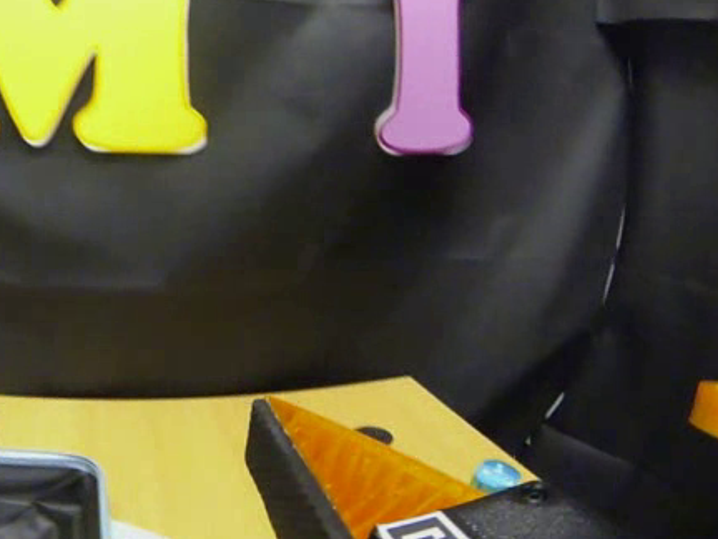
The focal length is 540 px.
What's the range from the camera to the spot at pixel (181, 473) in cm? Approximately 49.7 centimeters.
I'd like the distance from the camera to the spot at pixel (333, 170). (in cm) Roughly 62.4 centimeters.
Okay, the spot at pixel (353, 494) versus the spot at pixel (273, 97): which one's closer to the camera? The spot at pixel (353, 494).
